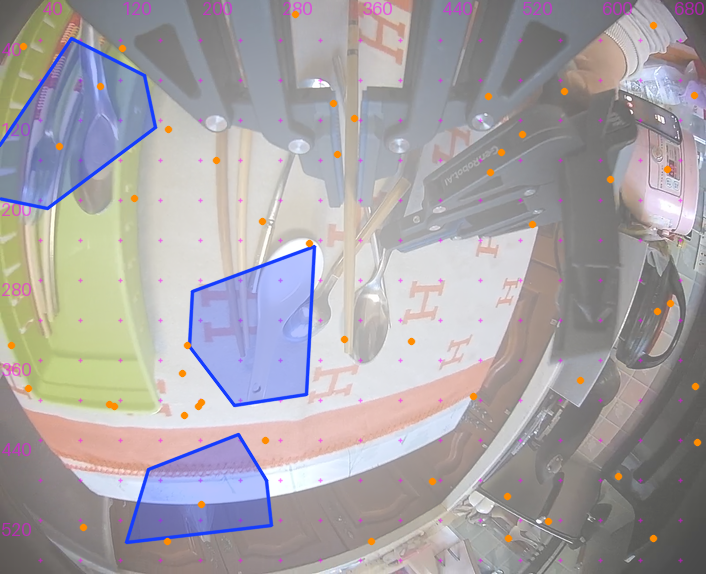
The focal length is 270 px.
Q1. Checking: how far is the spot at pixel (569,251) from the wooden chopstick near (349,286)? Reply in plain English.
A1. The wooden chopstick near (349,286) lies at a distance from the spot at pixel (569,251) of about 0.111 m.

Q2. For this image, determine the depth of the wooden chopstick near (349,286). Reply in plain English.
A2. In camera coordinates, the wooden chopstick near (349,286) has a depth of 0.146 m.

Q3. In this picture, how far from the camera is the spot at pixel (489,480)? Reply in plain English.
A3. The camera sees the spot at pixel (489,480) at a depth of 0.615 m.

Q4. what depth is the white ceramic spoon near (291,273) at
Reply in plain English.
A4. In camera coordinates, the white ceramic spoon near (291,273) has a depth of 0.173 m.

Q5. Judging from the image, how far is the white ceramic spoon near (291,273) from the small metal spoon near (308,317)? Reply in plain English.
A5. Measured point to point, the white ceramic spoon near (291,273) and the small metal spoon near (308,317) are 0.041 m apart.

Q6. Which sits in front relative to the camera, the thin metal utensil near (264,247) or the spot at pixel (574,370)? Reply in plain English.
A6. Of the thin metal utensil near (264,247) and the spot at pixel (574,370), nearest the camera position is the thin metal utensil near (264,247).

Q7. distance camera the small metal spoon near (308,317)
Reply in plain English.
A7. From the viewpoint of this photo, the small metal spoon near (308,317) is 0.195 m away.

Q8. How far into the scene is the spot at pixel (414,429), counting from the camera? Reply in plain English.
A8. The spot at pixel (414,429) appears at a camera distance of 0.361 m.

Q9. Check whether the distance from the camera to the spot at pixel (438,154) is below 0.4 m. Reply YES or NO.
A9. YES

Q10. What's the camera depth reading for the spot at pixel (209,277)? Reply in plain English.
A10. From where the picture was taken, the spot at pixel (209,277) is about 0.155 m away.

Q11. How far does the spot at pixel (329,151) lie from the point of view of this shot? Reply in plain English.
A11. The distance from the camera to the spot at pixel (329,151) comes out to 0.080 m.

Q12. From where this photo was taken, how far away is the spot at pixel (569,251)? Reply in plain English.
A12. The distance between the lens and the spot at pixel (569,251) is 0.082 m.

